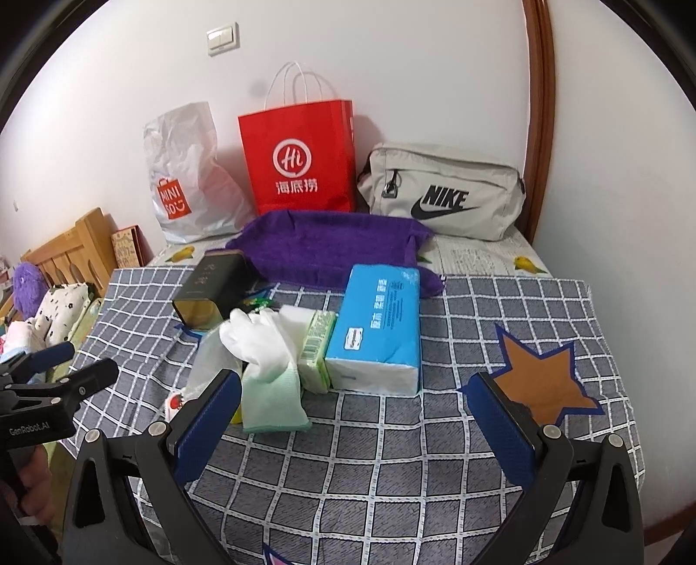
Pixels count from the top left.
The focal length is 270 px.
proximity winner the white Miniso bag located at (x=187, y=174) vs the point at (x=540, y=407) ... point at (x=540, y=407)
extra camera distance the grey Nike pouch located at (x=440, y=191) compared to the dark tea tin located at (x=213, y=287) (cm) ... 16
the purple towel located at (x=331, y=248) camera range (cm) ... 49
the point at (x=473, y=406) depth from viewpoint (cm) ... 10
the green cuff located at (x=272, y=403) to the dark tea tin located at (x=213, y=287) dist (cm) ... 19
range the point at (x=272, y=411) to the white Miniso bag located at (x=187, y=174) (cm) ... 50
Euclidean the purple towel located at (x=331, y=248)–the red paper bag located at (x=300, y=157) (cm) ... 21
